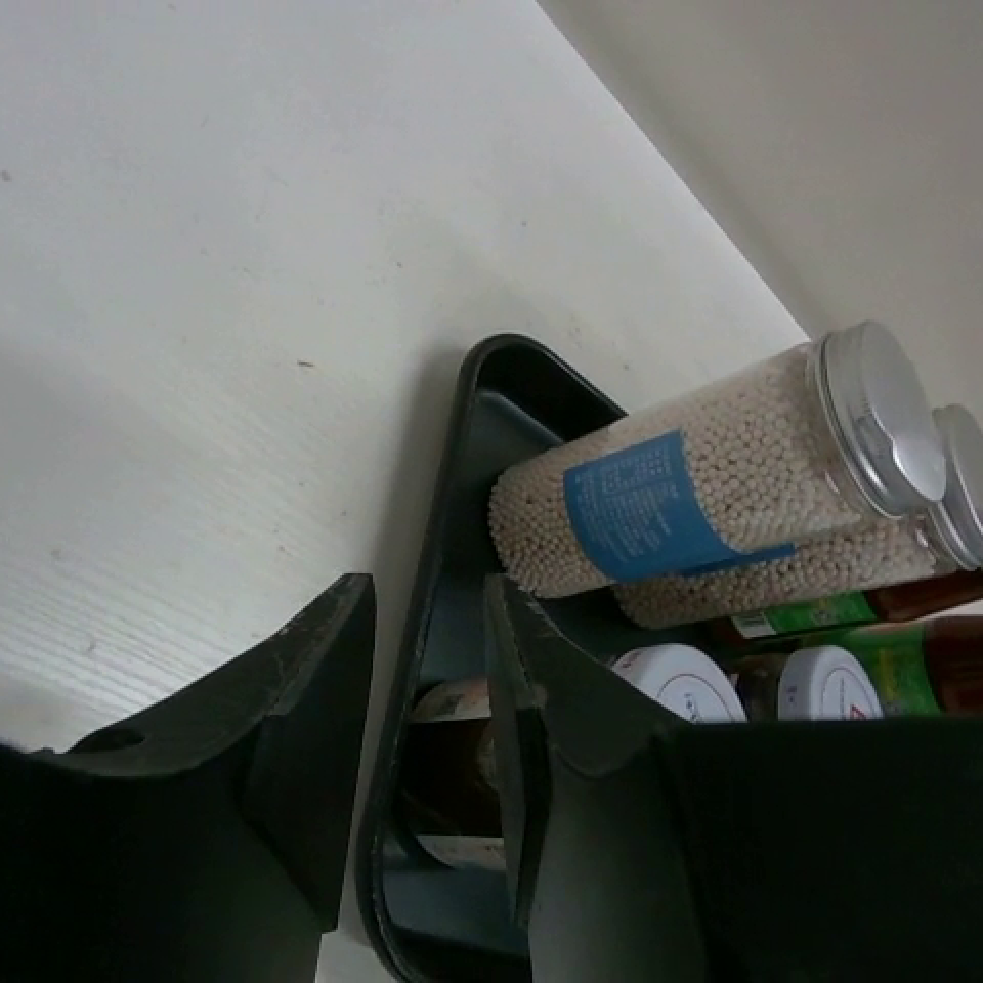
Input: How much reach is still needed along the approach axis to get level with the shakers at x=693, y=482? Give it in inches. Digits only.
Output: 3.3
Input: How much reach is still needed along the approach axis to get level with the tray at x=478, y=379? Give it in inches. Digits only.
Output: 6.5
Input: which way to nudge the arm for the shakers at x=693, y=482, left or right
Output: right
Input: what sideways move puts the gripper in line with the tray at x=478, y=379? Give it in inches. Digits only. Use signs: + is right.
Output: 0.6
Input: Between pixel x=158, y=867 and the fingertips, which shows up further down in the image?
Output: pixel x=158, y=867
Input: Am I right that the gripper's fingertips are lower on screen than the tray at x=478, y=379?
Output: yes
